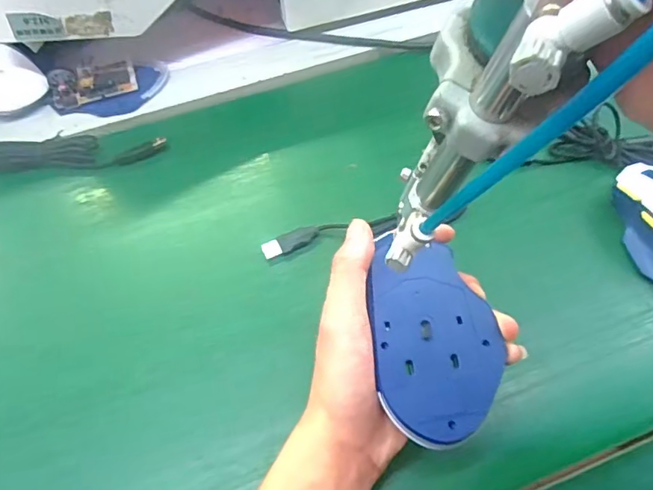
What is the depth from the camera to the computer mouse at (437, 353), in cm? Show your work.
Edge pixels: (429, 244), (452, 446)
Real size parallel to the image plane ≈ 11.8 cm
Size in pixels = sqrt((452 - 429)^2 + (446 - 244)^2) = 203 px
Focal length ≈ 510 px
Depth = focal length * real size / size in pixels = 510 * 11.8 / 203 = 29.6 cm
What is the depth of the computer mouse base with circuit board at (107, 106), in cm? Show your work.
Edge pixels: (59, 114), (166, 66)
Real size parallel to the image plane ≈ 11.5 cm
Size in pixels = sqrt((166 - 59)^2 + (114 - 66)^2) = 117 px
Depth = focal length * real size / size in pixels = 510 * 11.5 / 117 = 50.1 cm
